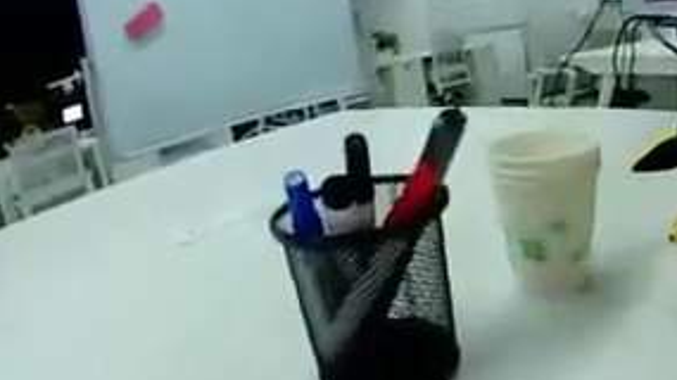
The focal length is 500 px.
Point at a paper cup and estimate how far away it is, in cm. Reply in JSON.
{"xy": [542, 169], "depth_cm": 27.4}
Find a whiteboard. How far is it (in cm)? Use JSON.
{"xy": [250, 39], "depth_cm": 139.7}
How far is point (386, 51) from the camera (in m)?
4.792
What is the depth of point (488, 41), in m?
5.019
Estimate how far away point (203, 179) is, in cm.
86.5
